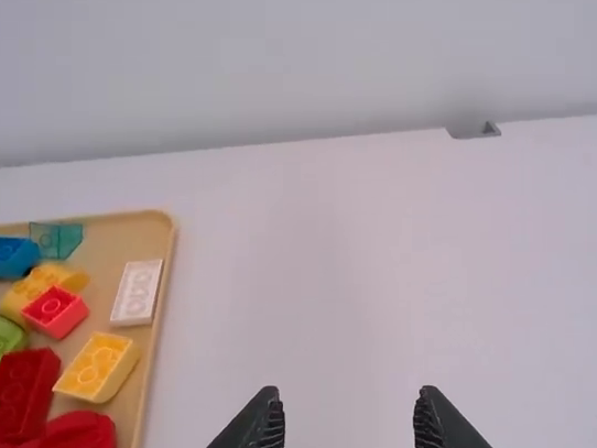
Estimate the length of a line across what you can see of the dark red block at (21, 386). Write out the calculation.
Physical span: about 6.4 cm
Opposite edges: (6, 442), (31, 350)
Apparent span = sqrt((31 - 6)^2 + (442 - 350)^2) = 95 px
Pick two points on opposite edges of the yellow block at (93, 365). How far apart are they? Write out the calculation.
Physical span: about 3.8 cm
Opposite edges: (78, 354), (121, 385)
Apparent span = sqrt((121 - 78)^2 + (385 - 354)^2) = 53 px
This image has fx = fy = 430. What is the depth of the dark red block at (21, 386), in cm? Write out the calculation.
Depth = focal length * physical span / apparent span = 430 * 6.4 / 95 = 29.0 cm
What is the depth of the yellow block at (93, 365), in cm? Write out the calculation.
Depth = focal length * physical span / apparent span = 430 * 3.8 / 53 = 30.8 cm
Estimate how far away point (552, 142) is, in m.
0.539
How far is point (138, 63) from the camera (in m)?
0.482
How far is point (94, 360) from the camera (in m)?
0.301
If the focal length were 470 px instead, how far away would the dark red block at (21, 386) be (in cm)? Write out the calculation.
Depth = focal length * physical span / apparent span = 470 * 6.4 / 95 = 31.7 cm
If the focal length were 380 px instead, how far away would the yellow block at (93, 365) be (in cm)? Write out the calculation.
Depth = focal length * physical span / apparent span = 380 * 3.8 / 53 = 27.2 cm
